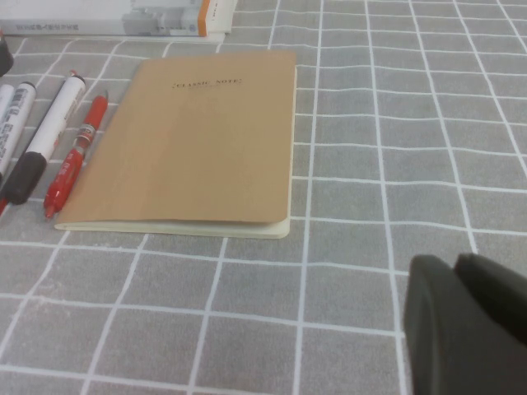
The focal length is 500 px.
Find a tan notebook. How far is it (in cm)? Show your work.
Position in the image: (190, 140)
Endpoints: (102, 137), (293, 145)
Size in pixels = √((293 − 102)² + (145 − 137)²) = 191 px
True size ≈ 13.7 cm
Depth = focal length × true size / size in pixels = 500 × 13.7 / 191 = 35.9 cm
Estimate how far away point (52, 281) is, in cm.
27.2
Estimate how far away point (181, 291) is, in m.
0.265
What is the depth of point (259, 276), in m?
0.271
